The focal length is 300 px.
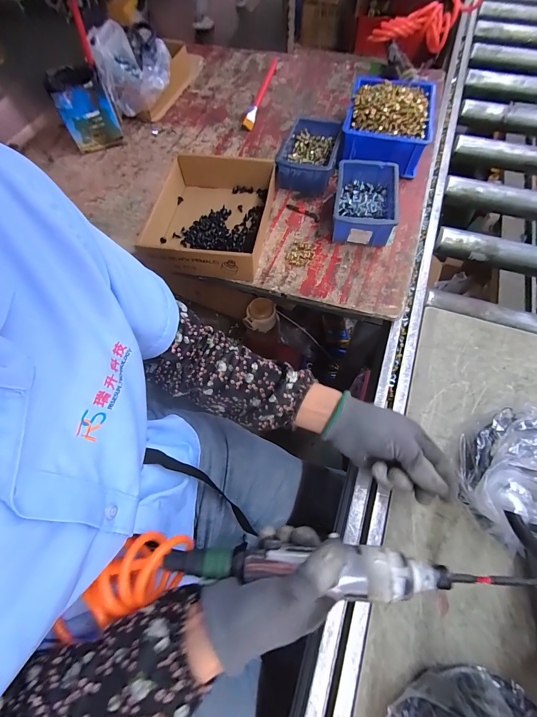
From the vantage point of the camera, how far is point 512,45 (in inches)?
35.37

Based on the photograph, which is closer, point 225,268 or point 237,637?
point 237,637

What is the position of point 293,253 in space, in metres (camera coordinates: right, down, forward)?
(0.040, -0.169, 0.485)

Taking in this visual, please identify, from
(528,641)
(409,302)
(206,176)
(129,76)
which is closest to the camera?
(528,641)

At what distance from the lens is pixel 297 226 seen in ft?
1.70

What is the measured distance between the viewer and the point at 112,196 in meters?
0.57

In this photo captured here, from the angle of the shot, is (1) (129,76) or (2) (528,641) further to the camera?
(1) (129,76)

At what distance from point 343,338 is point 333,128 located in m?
0.54

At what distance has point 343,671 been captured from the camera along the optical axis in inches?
11.39

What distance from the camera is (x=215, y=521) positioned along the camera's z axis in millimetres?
411

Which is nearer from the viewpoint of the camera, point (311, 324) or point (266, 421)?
point (266, 421)

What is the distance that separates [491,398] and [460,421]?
6.0 cm

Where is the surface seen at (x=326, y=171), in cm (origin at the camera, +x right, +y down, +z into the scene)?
(9.8, -31.4, 50.8)

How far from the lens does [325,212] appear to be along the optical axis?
1.735ft

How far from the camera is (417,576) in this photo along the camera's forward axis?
26.2 cm

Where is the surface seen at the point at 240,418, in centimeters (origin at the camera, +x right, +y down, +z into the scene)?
(-3.6, 7.7, 38.4)

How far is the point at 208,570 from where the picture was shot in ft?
0.89

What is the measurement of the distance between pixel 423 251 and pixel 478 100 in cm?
53.7

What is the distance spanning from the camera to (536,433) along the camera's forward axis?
1.009 feet

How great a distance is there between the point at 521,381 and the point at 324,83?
797 millimetres

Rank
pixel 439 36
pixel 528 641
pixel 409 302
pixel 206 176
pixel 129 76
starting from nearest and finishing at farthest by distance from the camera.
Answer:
pixel 528 641, pixel 409 302, pixel 206 176, pixel 129 76, pixel 439 36

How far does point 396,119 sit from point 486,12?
96.2cm

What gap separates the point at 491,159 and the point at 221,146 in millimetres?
598
